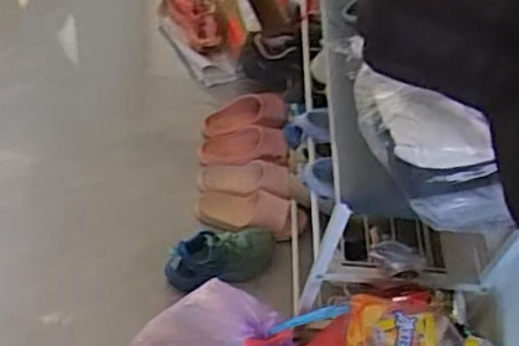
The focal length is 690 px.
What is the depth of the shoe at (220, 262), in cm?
145.0
